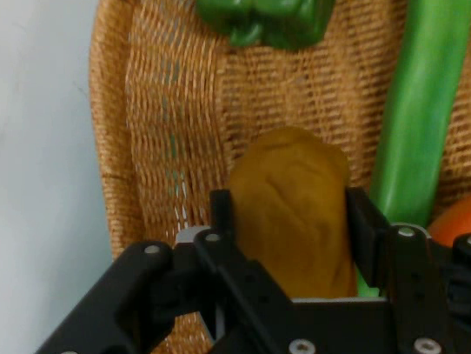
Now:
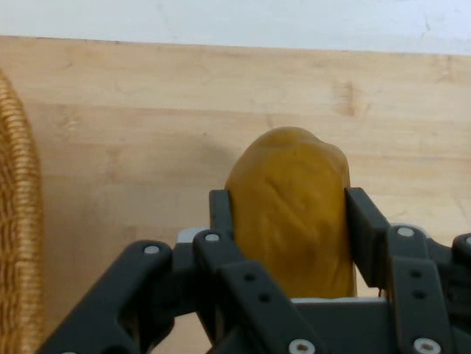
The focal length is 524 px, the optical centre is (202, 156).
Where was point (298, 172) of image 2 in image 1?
moved
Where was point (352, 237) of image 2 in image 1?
moved
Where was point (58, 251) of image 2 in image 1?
out of view
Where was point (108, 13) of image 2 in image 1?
out of view
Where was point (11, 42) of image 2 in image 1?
out of view
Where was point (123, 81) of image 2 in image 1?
out of view
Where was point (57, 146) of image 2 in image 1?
out of view
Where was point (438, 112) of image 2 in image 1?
out of view
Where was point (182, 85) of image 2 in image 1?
out of view
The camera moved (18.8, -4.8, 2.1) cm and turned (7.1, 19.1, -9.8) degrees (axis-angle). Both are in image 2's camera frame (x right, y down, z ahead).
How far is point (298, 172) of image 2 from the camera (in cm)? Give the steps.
In image 1: it moved, so can't triangulate
Depth by eye ≈ 17.9 cm
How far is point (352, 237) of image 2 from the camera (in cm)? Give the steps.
In image 1: it moved, so can't triangulate
Depth by eye ≈ 17.4 cm
